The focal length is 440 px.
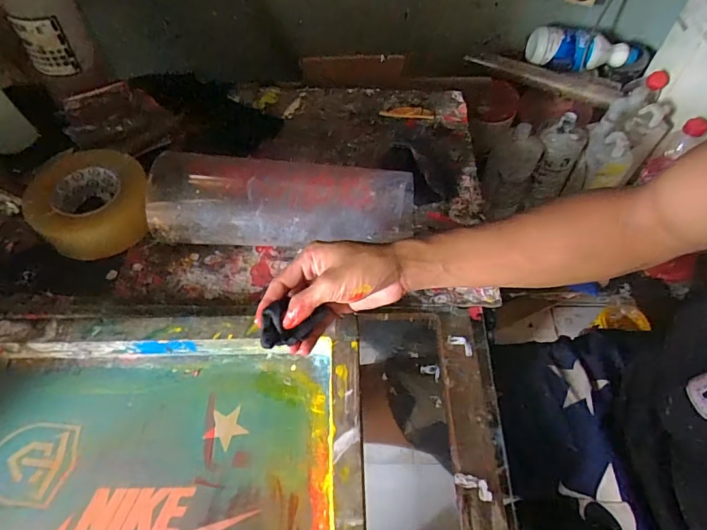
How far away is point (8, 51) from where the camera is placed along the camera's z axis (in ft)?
2.368

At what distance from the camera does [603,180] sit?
2.440 feet

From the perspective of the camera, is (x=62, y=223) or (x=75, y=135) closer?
(x=62, y=223)

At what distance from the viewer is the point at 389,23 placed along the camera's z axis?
0.990 metres

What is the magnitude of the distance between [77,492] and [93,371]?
117mm

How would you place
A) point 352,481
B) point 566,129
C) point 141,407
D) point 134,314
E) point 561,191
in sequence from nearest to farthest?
point 352,481 → point 141,407 → point 134,314 → point 566,129 → point 561,191

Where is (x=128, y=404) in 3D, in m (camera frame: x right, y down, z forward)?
(-0.227, 0.141, 0.444)

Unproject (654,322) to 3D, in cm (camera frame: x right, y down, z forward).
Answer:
(70.9, 13.6, 103.7)

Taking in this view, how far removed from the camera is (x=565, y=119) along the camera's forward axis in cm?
71.9

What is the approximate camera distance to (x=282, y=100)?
2.270 feet

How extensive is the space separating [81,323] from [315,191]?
0.280 metres

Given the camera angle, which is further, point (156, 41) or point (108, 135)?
point (156, 41)

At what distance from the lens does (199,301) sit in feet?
1.684

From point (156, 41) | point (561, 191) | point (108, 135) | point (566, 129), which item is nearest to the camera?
point (108, 135)

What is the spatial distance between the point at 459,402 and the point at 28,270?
0.521 m

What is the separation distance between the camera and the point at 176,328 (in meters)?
0.449

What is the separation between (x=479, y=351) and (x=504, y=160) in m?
0.389

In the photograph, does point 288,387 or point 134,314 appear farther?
point 134,314

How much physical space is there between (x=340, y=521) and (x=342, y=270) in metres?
0.205

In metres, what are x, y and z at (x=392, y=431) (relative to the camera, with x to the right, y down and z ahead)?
(0.046, 0.197, 0.521)

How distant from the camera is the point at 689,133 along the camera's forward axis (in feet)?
2.338

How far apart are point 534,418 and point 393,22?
0.873 metres

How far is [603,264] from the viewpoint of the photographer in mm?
395
